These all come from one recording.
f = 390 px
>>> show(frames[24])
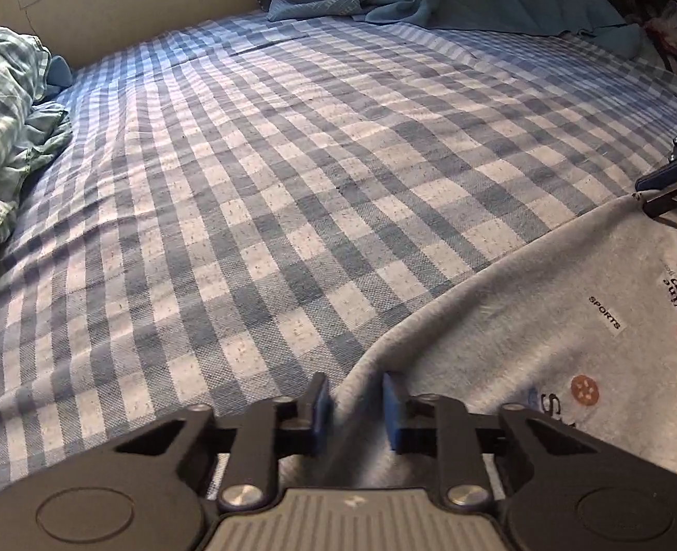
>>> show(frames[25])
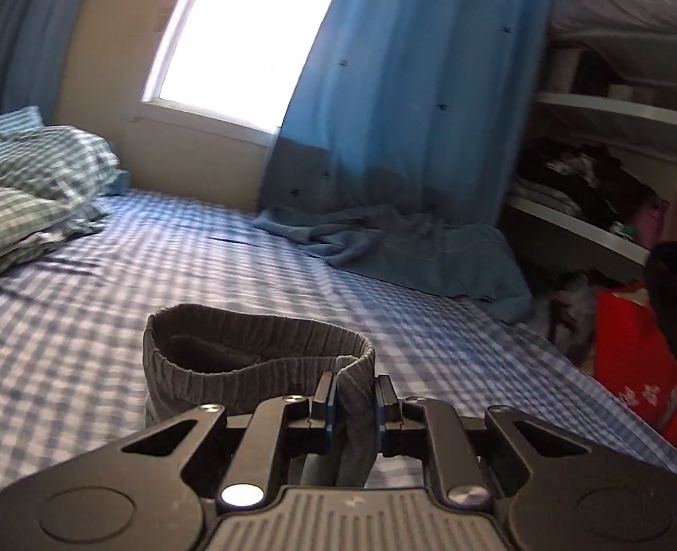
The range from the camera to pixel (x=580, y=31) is 112.0 centimetres.
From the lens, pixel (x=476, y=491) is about 5.8 centimetres away.
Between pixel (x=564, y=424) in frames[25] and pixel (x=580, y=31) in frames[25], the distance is 151.6 centimetres.
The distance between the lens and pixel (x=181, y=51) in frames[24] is 54.5 centimetres.
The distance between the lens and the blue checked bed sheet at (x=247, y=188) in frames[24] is 26.2 centimetres.
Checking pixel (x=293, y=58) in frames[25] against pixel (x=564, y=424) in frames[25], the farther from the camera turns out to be pixel (x=293, y=58) in frames[25].
